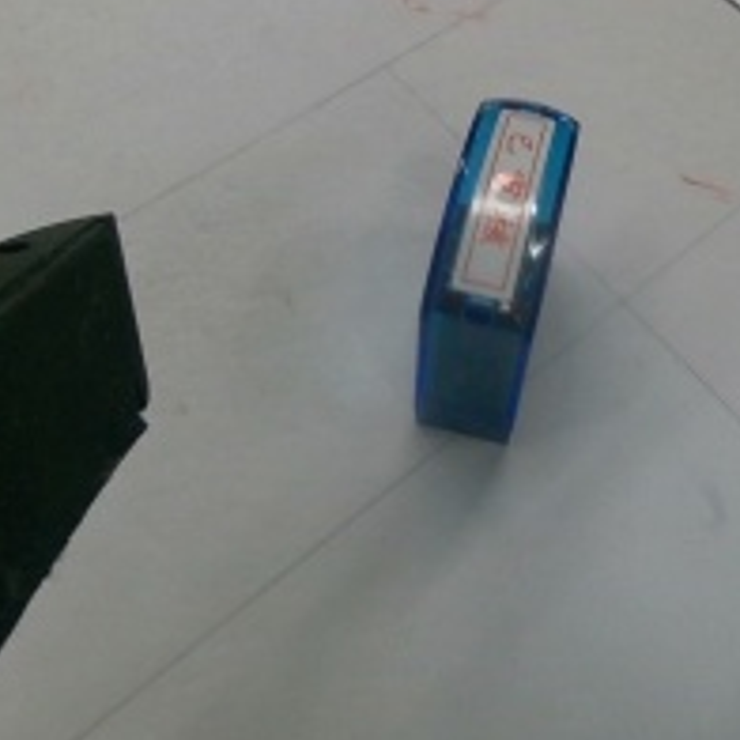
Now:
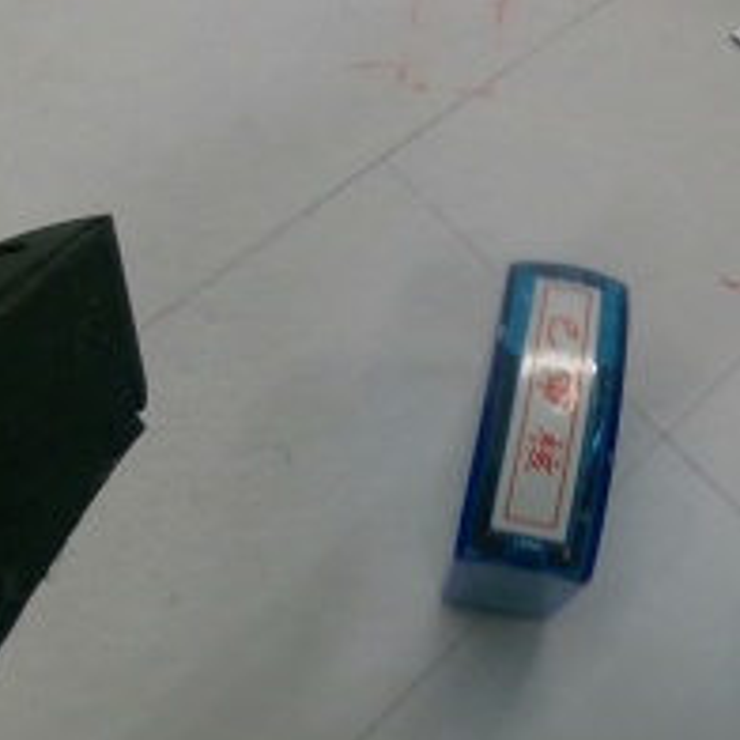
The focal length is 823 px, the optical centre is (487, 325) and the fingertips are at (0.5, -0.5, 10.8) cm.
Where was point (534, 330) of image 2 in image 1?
[495, 143]
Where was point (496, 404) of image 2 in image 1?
[459, 199]
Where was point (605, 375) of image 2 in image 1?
[552, 179]
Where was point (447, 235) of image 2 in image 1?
[438, 129]
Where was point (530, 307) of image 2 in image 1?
[493, 130]
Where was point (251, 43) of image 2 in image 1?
out of view
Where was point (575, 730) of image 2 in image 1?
[529, 530]
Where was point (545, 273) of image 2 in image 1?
[509, 106]
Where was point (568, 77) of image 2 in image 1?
[554, 6]
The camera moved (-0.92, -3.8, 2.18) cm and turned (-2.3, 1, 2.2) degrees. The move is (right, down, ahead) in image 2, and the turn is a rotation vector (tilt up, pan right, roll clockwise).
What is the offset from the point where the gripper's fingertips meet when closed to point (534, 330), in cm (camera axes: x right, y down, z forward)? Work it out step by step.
Same point in image 1: (495, 143)
Lens distortion: small
With the camera's turn undone = (495, 143) rotated by (2.3, -1, -2.2) degrees = (473, 108)
Disparity in y = 108 - 330 = -222 px
Pixels from centre = 108 - 325 = -217 px
Depth = (focal length × move down - pixels from centre × move ahead) / disparity = (823 × (-3.8) - (-217) × 2.18) / (-222) = (-3127.4 - (-473.06)) / (-222) = -2654.34 / (-222) = 12.0 cm
Right of the camera = (x - centre x) × depth / focal length = (534 - 487) × 12.0 / 823 = 0.7 cm
Down from the camera = (y - centre y) × depth / focal length = (330 - 325) × 12.0 / 823 = 0.1 cm
Offset = (right, down, depth) - fingertips = (0.7, 0.1, 12.0) - (0.5, -0.5, 10.8) = (0.2, 0.6, 1.2) cm
Between the fingers? maybe
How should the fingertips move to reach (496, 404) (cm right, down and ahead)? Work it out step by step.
Same point in image 1: (459, 199)
Lens distortion: small
With the camera's turn undone = (459, 199) rotated by (2.3, -1, -2.2) degrees = (439, 166)
Disparity in y = 166 - 404 = -238 px
Pixels from centre = 166 - 325 = -159 px
Depth = (focal length × move down - pixels from centre × move ahead) / disparity = (823 × (-3.8) - (-159) × 2.18) / (-238) = (-3127.4 - (-346.62)) / (-238) = -2780.78 / (-238) = 11.7 cm
Right of the camera = (x - centre x) × depth / focal length = (496 - 487) × 11.7 / 823 = 0.1 cm
Down from the camera = (y - centre y) × depth / focal length = (404 - 325) × 11.7 / 823 = 1.1 cm
Offset = (right, down, depth) - fingertips = (0.1, 1.1, 11.7) - (0.5, -0.5, 10.8) = (-0.4, 1.6, 0.9) cm
Between the fingers? maybe
